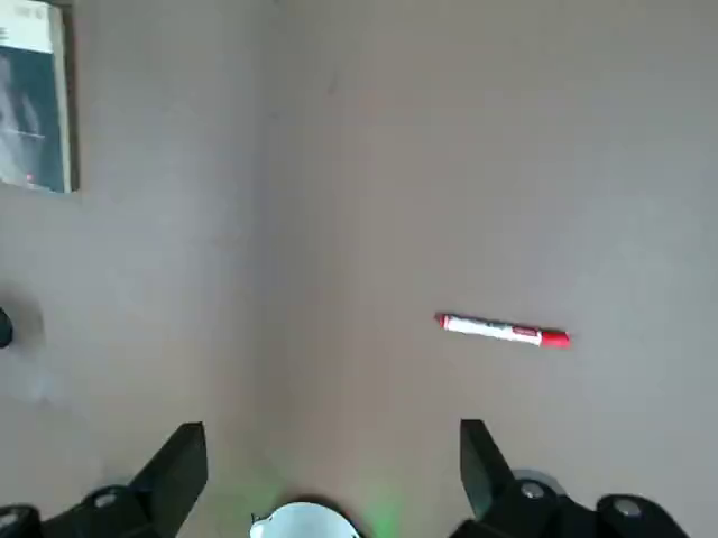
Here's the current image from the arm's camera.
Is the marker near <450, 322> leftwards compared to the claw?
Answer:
no
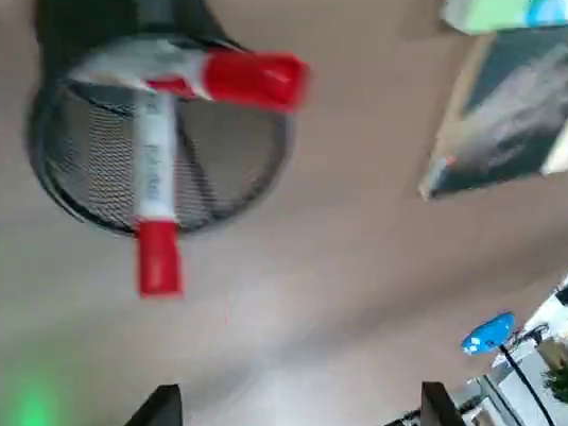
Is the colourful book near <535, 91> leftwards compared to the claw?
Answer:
no
